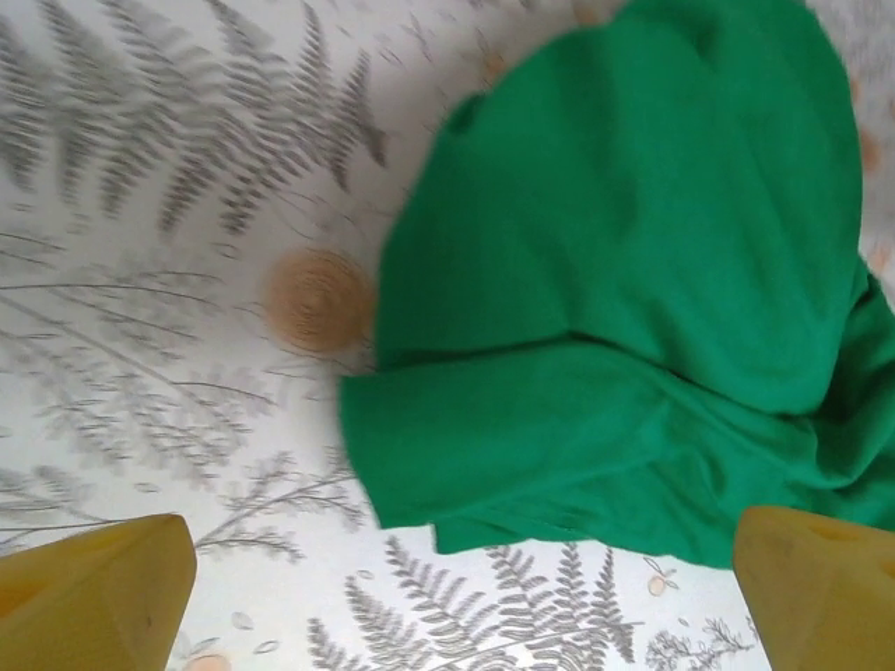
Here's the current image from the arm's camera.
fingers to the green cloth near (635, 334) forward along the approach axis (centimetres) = 10
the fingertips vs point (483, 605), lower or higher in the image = higher
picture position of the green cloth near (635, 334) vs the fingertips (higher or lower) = higher
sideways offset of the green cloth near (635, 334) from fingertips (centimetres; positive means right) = 6
